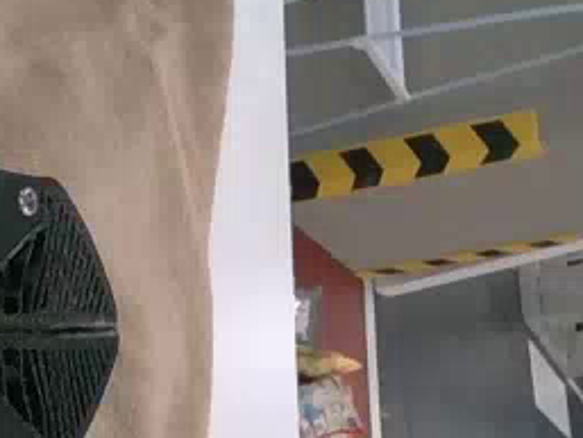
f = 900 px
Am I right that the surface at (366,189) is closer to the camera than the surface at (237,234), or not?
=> no
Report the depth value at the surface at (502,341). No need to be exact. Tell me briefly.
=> 5.7 meters or so.
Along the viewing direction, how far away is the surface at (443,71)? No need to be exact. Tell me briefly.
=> I'd estimate 2.5 meters.
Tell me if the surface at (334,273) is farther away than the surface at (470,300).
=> no
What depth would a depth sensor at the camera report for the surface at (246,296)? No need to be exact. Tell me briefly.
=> Somewhere near 0.6 meters.
